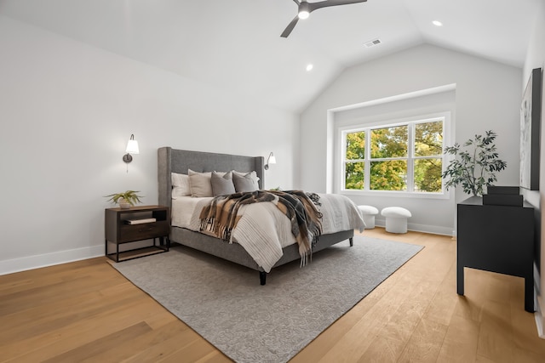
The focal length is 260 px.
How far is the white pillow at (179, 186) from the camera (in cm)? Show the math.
Endpoints: (173, 172), (173, 197)
Real size ≈ 37.1 cm
Apparent size = 197 − 172 = 25 px
Distance = focal length × real size / apparent size = 260 × 37.1 / 25 = 385.8 cm
